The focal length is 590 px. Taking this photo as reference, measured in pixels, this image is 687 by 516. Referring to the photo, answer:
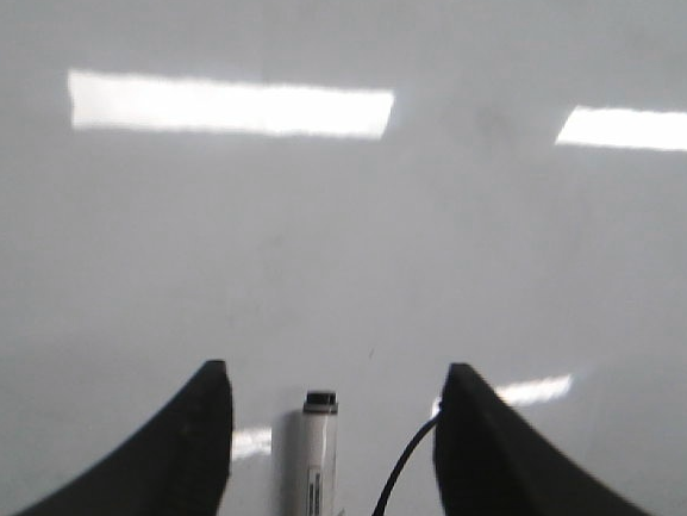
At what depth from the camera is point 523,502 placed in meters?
0.07

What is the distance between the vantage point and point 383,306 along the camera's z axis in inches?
11.61

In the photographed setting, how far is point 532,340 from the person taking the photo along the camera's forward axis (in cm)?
33.5

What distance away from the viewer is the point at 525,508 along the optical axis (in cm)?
7.2

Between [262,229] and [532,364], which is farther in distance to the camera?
[532,364]

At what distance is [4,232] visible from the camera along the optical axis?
0.23 meters

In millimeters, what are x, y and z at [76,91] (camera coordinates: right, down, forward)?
(-111, -70, 244)

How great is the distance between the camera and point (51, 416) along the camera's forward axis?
8.87 inches

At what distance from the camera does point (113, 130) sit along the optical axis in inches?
9.78

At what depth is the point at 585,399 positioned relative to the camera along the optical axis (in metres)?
0.34

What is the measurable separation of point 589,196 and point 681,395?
139mm

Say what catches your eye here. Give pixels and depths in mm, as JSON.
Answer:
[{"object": "marker", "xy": [317, 474], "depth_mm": 250}]

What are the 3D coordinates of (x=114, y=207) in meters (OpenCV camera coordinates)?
(-0.095, -0.021, 0.244)

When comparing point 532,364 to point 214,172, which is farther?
point 532,364

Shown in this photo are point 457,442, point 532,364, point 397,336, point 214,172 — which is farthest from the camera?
point 532,364

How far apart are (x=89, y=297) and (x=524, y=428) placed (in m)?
0.20

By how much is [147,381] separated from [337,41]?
0.19m

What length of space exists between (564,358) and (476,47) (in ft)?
0.62
